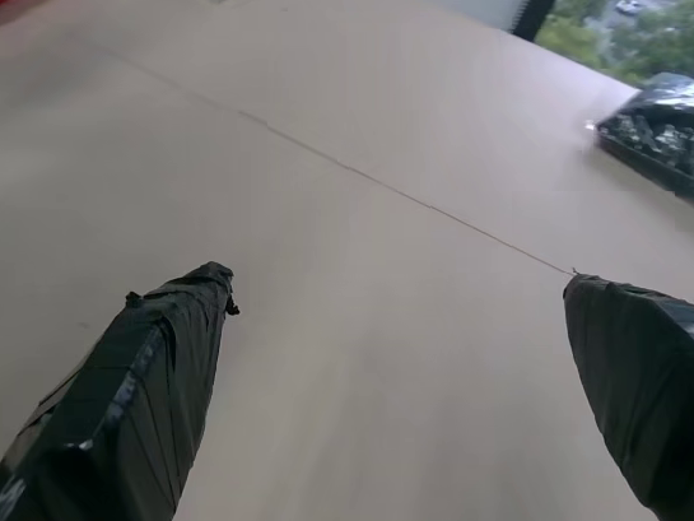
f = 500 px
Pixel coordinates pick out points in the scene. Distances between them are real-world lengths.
Pixel column 341, row 144 and pixel column 657, row 353 are 0.298 m apart.
The camera sees pixel column 539, row 22 at a depth of 0.842 m.
From the look of it, pixel column 434, row 242 is 0.306 m from the camera.
Of pixel column 543, row 251 and pixel column 657, row 353, the more remote from the camera is pixel column 543, row 251.
Seen from the camera, pixel column 648, row 428 lies at a depth of 0.073 m.
